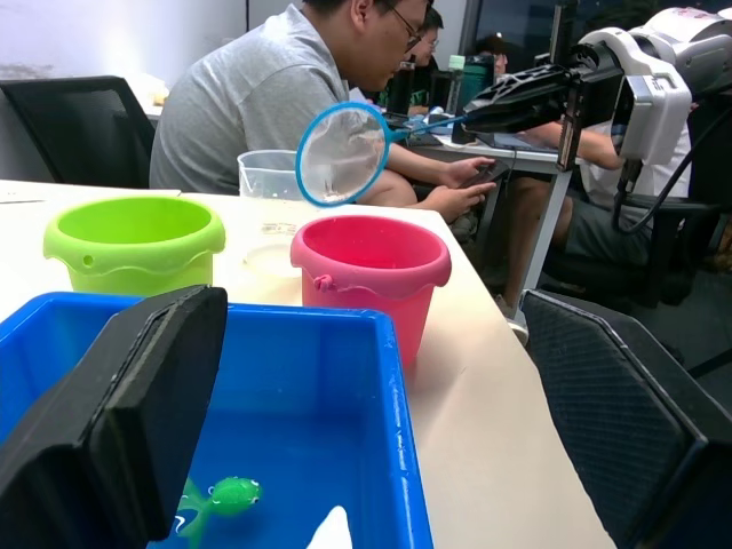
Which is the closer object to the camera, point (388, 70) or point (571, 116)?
point (571, 116)

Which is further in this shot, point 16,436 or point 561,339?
point 561,339

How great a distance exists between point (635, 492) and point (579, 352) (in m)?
0.022

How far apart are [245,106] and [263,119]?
0.042 m

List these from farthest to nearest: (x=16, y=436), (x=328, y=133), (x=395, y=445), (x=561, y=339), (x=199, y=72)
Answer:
1. (x=199, y=72)
2. (x=328, y=133)
3. (x=395, y=445)
4. (x=561, y=339)
5. (x=16, y=436)

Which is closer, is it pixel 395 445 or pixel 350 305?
pixel 395 445

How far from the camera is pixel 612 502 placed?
6.6cm

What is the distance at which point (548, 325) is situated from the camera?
87 millimetres

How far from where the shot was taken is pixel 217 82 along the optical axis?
847mm

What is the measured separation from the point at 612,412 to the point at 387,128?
0.306m

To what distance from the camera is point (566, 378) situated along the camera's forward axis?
7.9 cm

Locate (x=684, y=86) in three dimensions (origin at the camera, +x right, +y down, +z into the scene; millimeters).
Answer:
(193, -111, 259)

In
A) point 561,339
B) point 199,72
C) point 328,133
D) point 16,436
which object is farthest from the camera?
point 199,72

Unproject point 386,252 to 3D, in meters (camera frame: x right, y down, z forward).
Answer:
(0.023, -0.019, 0.383)

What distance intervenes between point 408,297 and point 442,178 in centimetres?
87.8

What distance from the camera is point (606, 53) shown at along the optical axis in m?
0.295

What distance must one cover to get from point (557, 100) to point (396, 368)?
22.2 centimetres

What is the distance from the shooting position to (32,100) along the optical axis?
0.873m

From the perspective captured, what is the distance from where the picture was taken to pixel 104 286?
0.292 meters

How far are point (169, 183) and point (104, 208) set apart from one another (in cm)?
61.7

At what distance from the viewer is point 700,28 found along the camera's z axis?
27.7 centimetres

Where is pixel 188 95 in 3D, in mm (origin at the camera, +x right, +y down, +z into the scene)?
(-329, -347, 868)

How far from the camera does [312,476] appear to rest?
0.784 feet
